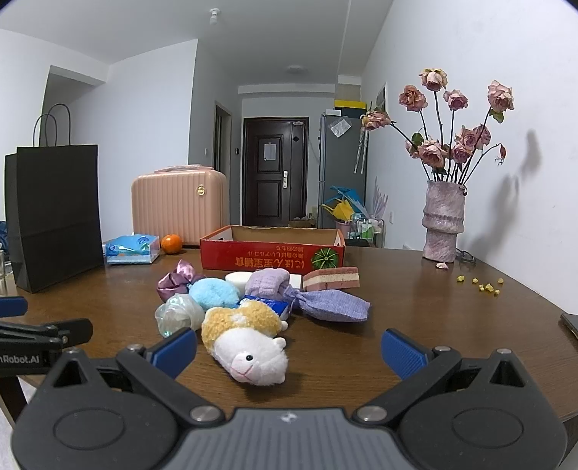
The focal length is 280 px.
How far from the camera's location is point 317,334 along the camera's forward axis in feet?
1.224

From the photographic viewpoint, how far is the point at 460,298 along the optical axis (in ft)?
1.614

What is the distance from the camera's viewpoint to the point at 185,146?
113.84 inches

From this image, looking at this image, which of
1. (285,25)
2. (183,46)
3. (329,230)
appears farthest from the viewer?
(183,46)

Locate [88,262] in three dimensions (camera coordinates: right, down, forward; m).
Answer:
(-0.523, 0.059, 0.606)

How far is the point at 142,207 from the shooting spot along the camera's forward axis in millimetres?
821

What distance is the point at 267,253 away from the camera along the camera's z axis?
0.615 metres

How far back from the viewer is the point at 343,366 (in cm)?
30.0

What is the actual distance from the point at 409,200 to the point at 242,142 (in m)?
3.949

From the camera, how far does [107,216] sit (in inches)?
122.61

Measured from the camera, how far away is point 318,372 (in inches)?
11.36

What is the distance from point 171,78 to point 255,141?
2358mm

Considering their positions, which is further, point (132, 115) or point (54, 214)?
point (132, 115)

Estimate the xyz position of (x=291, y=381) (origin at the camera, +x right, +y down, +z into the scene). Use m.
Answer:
(0.002, 0.154, 0.271)

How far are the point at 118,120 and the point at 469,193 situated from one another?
11.951ft

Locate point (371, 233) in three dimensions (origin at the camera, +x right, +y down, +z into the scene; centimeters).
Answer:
(66.1, -2.2, 222.5)

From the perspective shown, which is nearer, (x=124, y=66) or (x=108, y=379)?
(x=108, y=379)

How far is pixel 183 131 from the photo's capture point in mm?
2857

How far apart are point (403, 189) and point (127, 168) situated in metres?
2.992

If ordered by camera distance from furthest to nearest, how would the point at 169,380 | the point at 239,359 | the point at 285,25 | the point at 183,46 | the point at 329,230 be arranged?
1. the point at 183,46
2. the point at 285,25
3. the point at 329,230
4. the point at 239,359
5. the point at 169,380

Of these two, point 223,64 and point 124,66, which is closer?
point 124,66

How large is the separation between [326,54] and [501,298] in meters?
3.678

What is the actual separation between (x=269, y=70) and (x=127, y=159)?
246.2cm
